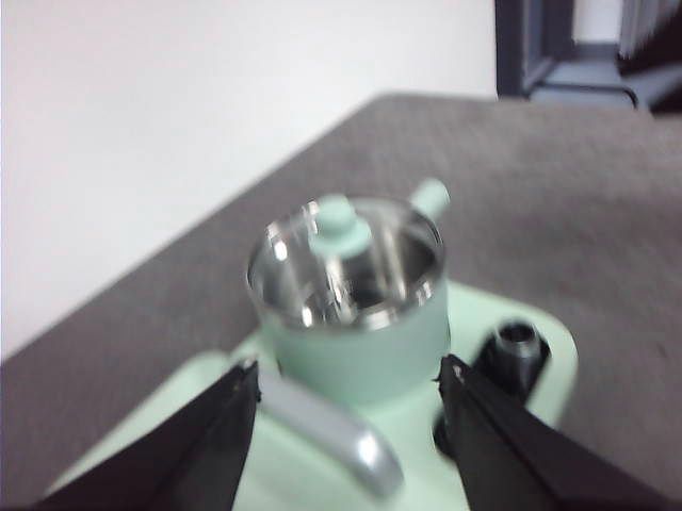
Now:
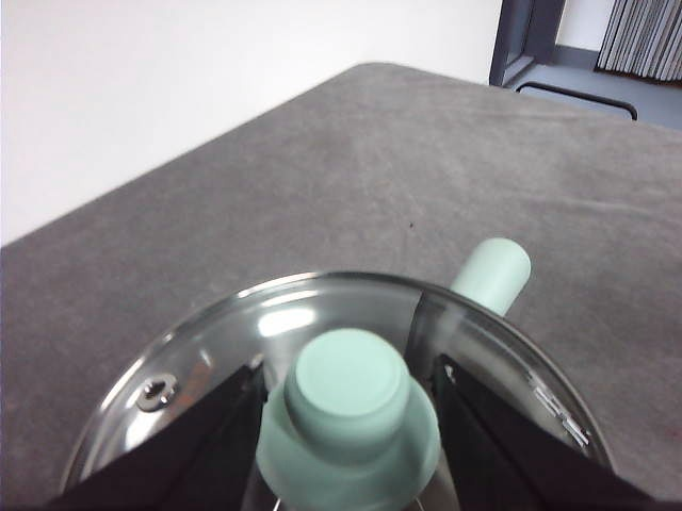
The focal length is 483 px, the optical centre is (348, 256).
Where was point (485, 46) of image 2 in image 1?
[485, 61]
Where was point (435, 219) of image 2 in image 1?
hidden
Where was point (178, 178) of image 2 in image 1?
[256, 194]
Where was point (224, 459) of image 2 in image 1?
on the gripper
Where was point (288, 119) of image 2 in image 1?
[324, 146]
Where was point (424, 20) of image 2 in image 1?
[423, 54]
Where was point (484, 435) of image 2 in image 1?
on the gripper
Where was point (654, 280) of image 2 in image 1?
[571, 207]
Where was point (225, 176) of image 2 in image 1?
[286, 188]
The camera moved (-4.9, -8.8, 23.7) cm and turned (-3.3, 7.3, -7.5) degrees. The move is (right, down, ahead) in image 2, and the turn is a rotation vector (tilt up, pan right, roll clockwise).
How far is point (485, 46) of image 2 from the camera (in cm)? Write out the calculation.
Match in image 1: (485, 61)
Lens distortion: small
With the camera's turn undone = (485, 61) rotated by (3.3, -7.3, 7.5) degrees = (449, 50)
Shift in x = 449 − 485 = -36 px
Pixels from centre = 449 − 348 = 101 px
Depth = (focal length × move right − pixels from centre × move ahead) / shift = (483 × (-4.9) − 101 × 23.7) / (-36) = (-2366.7 − 2393.7) / (-36) = -4760.4 / (-36) = 132.2 cm
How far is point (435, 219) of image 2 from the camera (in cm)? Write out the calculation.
Match in image 1: hidden, so can't triangulate
Depth ≈ 48.2 cm
